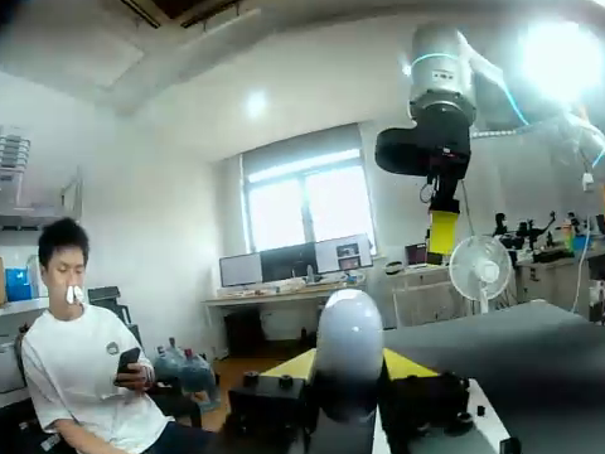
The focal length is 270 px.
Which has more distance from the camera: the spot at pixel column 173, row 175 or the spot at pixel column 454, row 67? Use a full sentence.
Measured from the camera, the farther of the spot at pixel column 454, row 67 and the spot at pixel column 173, row 175 is the spot at pixel column 173, row 175.
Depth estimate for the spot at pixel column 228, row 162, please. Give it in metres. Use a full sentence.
The camera is separated from the spot at pixel column 228, row 162 by 3.59 metres.
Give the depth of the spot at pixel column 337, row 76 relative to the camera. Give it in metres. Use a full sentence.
The depth at the spot at pixel column 337, row 76 is 2.16 metres.
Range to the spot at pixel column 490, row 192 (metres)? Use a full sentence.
The spot at pixel column 490, row 192 has a depth from the camera of 2.35 metres.
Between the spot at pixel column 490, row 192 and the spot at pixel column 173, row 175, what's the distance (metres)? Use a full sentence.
A string stretched from the spot at pixel column 490, row 192 to the spot at pixel column 173, row 175 would measure 3.52 metres.
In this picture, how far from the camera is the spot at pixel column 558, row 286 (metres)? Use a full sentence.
The distance between the camera and the spot at pixel column 558, row 286 comes out to 0.96 metres.
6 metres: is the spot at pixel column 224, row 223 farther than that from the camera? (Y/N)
N.
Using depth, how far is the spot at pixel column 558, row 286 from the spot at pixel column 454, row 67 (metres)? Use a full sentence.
The real-world distance between the spot at pixel column 558, row 286 and the spot at pixel column 454, row 67 is approximately 1.54 metres.
